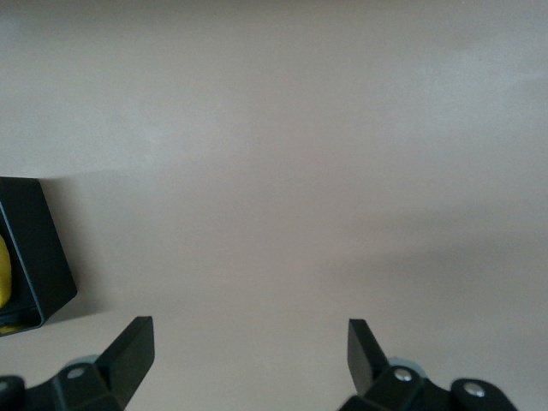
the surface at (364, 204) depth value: 22.3 inches
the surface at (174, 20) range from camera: 21.3 inches
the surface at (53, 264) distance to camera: 21.7 inches
